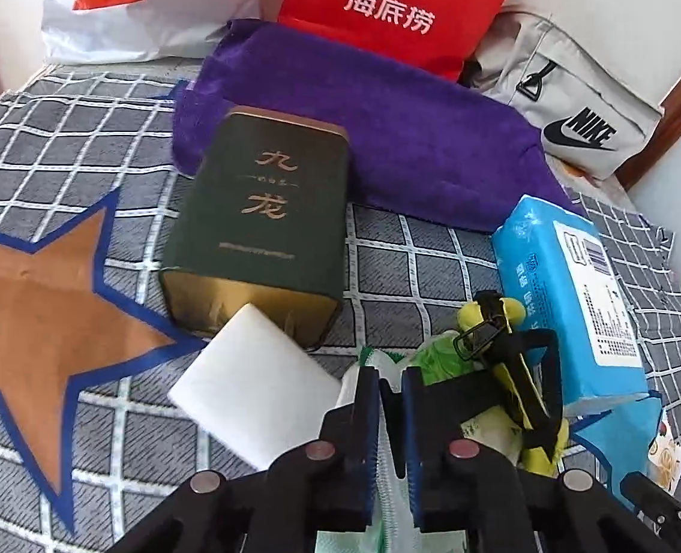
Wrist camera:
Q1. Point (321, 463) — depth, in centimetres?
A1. 7.1

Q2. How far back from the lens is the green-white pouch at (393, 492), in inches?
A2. 4.3

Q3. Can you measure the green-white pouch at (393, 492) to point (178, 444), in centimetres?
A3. 10.2

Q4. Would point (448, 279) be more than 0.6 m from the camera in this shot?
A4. no

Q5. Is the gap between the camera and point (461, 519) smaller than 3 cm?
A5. no

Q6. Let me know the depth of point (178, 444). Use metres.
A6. 0.148

